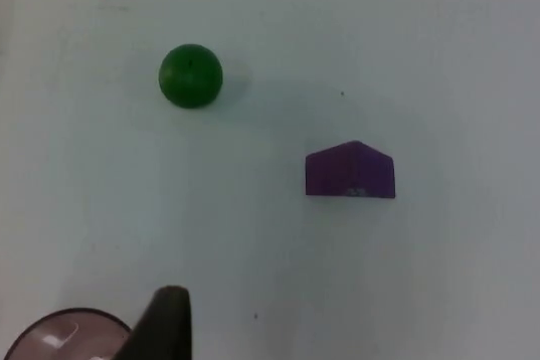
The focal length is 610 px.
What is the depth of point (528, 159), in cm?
42.2
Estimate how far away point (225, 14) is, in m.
0.471
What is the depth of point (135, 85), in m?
0.447
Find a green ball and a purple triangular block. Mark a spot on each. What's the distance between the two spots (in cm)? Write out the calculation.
Green ball: at (190, 74), depth ≈ 41.0 cm
Purple triangular block: at (350, 171), depth ≈ 38.6 cm
Gap in the image plane ≈ 12.0 cm
Depth gap = 41.0 − 38.6 = 2.4 cm
Total distance = √(gap in the image plane² + depth gap²) = √(12.0² + 2.4²) = 12.2 cm
